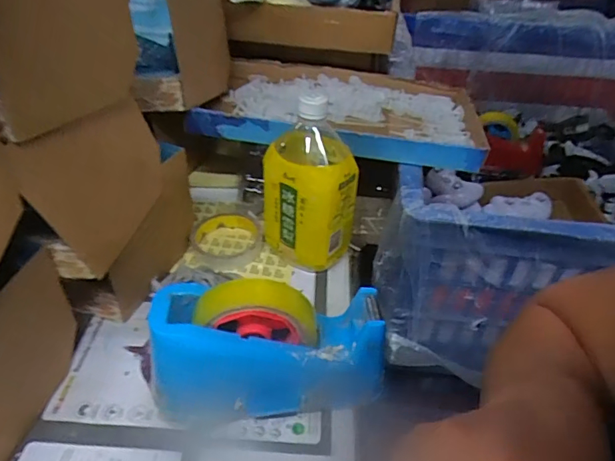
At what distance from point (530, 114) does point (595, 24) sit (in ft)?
0.80

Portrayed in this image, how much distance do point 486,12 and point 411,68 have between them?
428 mm

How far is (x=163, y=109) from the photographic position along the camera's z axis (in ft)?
1.79

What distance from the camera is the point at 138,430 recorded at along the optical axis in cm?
39.3

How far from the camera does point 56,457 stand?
1.219ft

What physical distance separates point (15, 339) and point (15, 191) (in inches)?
5.34

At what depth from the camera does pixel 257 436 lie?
0.39m

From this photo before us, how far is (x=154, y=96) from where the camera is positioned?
21.07 inches

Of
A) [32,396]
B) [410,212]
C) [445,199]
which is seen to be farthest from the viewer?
[445,199]

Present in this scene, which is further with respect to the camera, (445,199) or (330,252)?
(445,199)

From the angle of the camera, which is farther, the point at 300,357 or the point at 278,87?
the point at 278,87

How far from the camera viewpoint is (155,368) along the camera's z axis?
1.250 ft

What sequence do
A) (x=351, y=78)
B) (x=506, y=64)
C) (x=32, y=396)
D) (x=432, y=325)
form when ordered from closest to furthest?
(x=32, y=396) < (x=432, y=325) < (x=351, y=78) < (x=506, y=64)

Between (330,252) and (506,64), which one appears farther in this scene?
(506,64)

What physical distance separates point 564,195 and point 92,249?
917 mm

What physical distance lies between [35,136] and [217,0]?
0.37 meters

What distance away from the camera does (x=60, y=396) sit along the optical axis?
0.41m

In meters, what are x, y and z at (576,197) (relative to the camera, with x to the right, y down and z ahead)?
(0.562, -0.068, 0.971)

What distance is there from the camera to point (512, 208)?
35.78 inches

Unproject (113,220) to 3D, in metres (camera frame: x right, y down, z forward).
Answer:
(-0.181, -0.009, 0.430)

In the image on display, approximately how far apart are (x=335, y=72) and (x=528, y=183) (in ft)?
1.68

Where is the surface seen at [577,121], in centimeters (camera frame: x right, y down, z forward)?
(71.9, -29.0, 124.2)

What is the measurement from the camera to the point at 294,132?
1.717 ft
